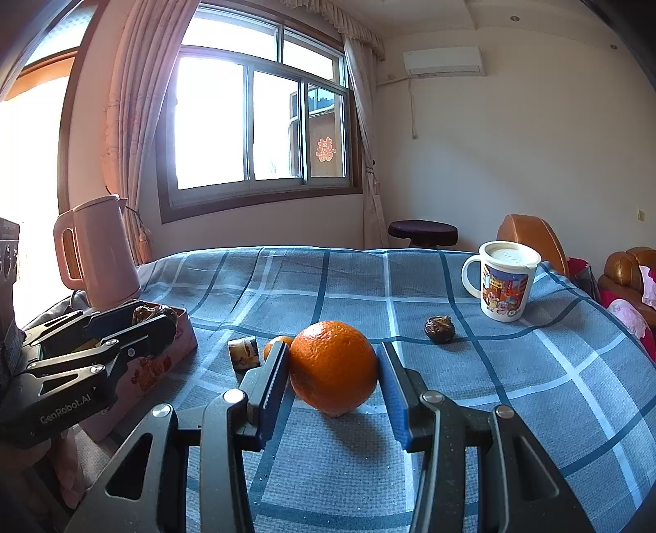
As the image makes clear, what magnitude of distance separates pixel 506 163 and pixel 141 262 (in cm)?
268.8

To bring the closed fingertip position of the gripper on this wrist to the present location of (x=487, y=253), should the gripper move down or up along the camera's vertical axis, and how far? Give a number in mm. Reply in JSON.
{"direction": "up", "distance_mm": 79}

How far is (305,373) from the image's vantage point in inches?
4.10

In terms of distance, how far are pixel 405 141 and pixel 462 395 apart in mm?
2562

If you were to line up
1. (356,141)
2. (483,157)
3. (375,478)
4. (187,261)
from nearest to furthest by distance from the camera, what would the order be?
(375,478), (187,261), (483,157), (356,141)

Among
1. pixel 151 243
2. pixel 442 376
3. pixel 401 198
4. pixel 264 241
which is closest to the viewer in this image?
pixel 442 376

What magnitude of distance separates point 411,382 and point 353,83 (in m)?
2.525

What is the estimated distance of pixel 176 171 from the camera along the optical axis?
1030 millimetres

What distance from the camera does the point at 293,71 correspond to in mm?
1402

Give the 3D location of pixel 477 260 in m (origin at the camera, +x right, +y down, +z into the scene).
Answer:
(0.224, -0.033, 0.338)

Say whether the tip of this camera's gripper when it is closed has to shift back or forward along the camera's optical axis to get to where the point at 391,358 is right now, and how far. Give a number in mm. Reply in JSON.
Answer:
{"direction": "back", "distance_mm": 28}

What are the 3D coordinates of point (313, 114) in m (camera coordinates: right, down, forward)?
(-0.145, -1.430, 1.796)

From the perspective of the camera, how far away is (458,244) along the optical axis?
219.0 cm

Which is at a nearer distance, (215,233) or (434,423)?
(434,423)

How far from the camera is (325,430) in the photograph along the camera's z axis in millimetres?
176

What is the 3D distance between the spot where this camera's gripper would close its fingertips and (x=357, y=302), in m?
0.247

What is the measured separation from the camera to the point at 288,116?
5.231 feet

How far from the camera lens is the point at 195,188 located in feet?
3.795

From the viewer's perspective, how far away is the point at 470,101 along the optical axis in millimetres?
1608

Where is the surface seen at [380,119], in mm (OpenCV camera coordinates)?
(519, -1715, 2212)

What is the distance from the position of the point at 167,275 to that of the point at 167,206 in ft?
2.659

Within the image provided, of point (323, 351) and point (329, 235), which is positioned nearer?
point (323, 351)

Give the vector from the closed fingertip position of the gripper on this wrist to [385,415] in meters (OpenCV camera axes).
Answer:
(0.044, 0.074, 0.057)

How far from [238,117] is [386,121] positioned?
5.254ft

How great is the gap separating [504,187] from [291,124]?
1.889 m

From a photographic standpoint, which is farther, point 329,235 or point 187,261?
point 329,235

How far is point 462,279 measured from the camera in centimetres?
36.3
